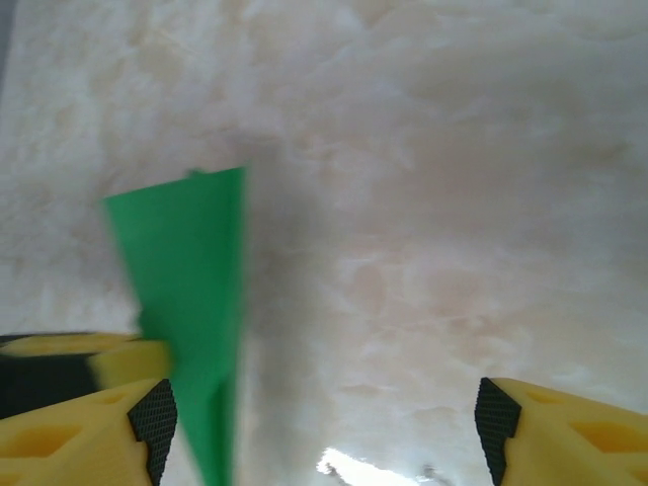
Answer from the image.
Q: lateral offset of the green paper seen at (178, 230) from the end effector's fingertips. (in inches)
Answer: 2.8 inches to the left.
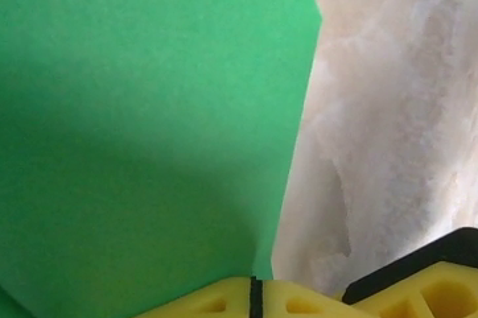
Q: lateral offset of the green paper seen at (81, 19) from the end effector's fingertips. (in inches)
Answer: 0.8 inches to the left.
